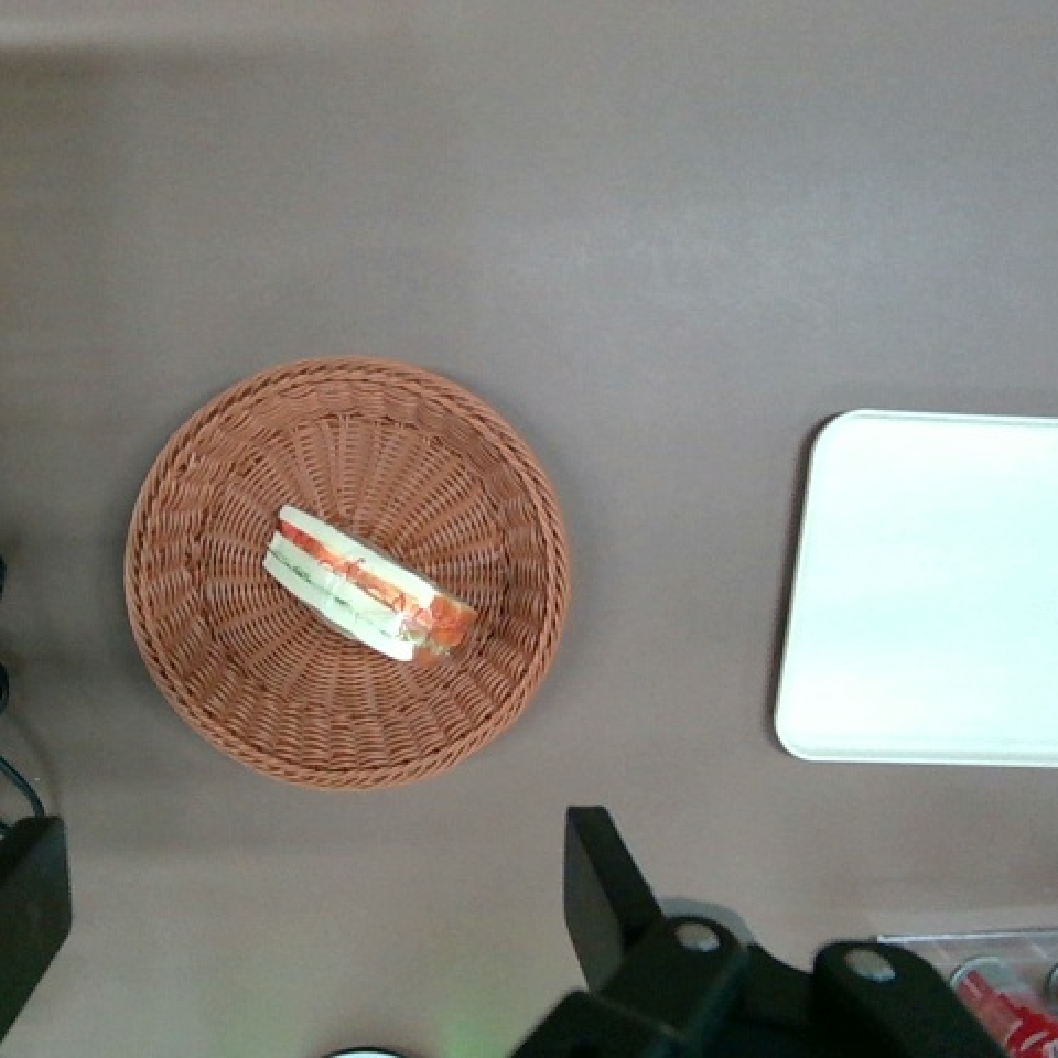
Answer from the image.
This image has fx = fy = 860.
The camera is 0.606 m above the tabletop.
